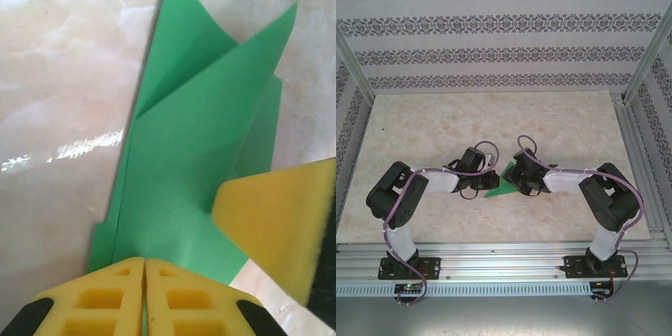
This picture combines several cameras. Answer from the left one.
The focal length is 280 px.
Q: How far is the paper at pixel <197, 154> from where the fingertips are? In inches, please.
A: About 2.0 inches.
